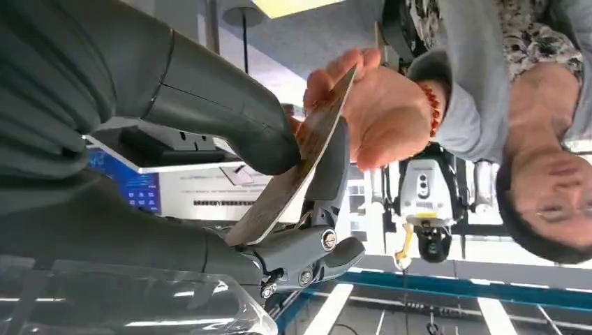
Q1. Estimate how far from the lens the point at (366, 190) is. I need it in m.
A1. 5.62

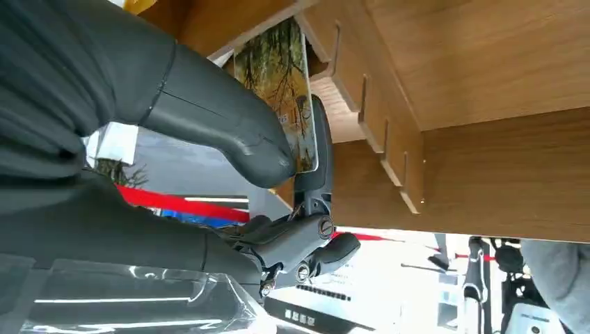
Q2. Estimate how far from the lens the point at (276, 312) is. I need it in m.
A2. 5.84

